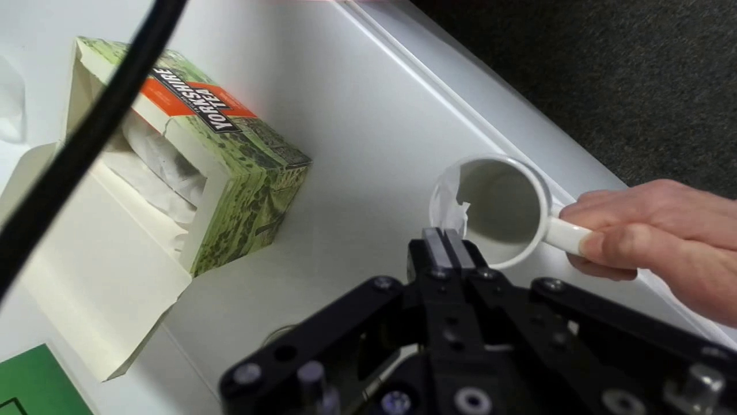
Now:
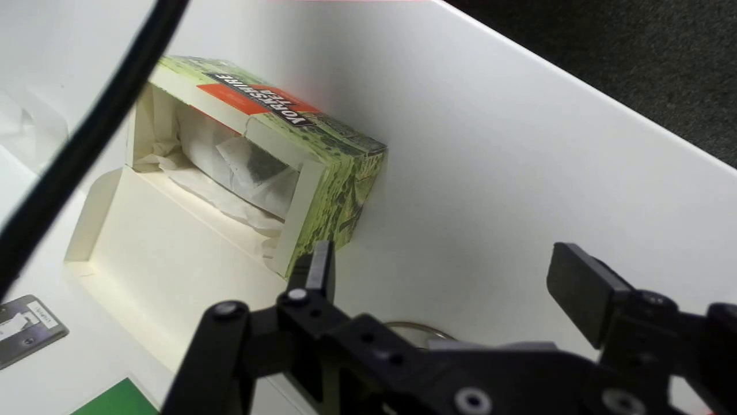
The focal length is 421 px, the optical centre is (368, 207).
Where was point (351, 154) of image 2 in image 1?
[265, 166]
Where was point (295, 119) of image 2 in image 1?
[220, 124]
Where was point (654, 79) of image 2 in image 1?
[617, 121]
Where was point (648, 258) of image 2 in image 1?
hidden
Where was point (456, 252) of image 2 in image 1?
[363, 269]
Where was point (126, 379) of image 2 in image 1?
[44, 345]
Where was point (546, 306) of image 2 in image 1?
hidden
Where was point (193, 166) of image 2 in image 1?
[131, 150]
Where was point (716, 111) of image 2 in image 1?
[668, 160]
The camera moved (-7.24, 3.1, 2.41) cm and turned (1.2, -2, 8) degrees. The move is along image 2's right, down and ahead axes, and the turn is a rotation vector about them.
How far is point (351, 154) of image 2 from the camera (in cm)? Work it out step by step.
Same point in image 1: (265, 166)
Lens distortion: small
Without the rotation = (265, 166) rotated by (-1.2, 2, -8) degrees = (277, 189)
Parallax in x = 277 - 351 = -74 px
Pixels from centre = 277 - 368 = -91 px
Depth = (focal length × move right - pixels from centre × move ahead) / parallax = (421 × (-7.24) - (-91) × 2.41) / (-74) = (-3048.04 - (-219.31)) / (-74) = -2828.73 / (-74) = 38.2 cm
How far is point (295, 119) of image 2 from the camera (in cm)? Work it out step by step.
Same point in image 1: (220, 124)
Lens distortion: small
Without the rotation = (220, 124) rotated by (-1.2, 2, -8) degrees = (227, 154)
Parallax in x = 227 - 295 = -68 px
Pixels from centre = 227 - 368 = -141 px
Depth = (focal length × move right - pixels from centre × move ahead) / parallax = (421 × (-7.24) - (-141) × 2.41) / (-68) = (-3048.04 - (-339.81)) / (-68) = -2708.23 / (-68) = 39.8 cm
